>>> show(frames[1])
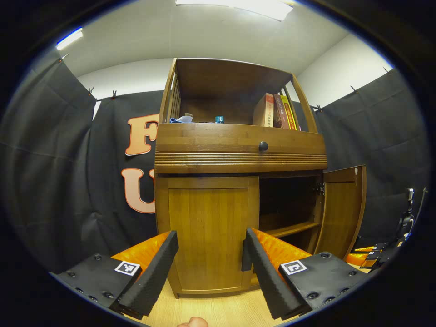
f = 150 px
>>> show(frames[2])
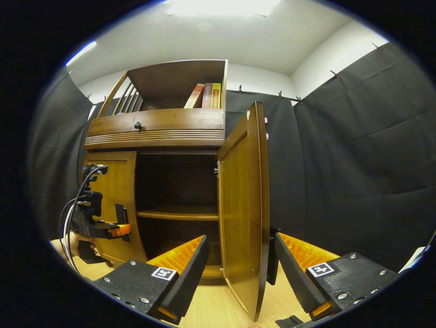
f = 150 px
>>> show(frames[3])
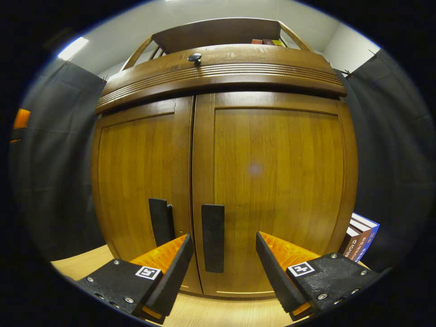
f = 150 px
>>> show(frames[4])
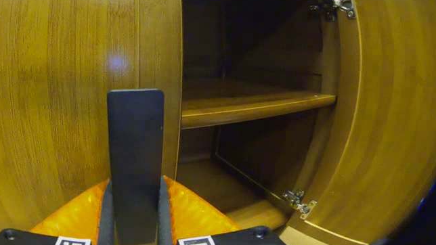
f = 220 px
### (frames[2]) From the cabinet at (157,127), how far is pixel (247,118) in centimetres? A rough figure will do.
36

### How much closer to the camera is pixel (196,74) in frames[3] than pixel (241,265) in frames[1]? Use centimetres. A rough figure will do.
9

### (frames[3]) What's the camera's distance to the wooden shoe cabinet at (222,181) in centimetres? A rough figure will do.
22

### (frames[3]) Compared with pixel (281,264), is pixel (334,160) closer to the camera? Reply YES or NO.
NO

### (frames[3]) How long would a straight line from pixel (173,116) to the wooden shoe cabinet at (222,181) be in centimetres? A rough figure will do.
15

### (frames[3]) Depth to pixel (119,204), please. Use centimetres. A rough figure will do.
24

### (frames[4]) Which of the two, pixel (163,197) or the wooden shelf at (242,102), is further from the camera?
wooden shelf at (242,102)

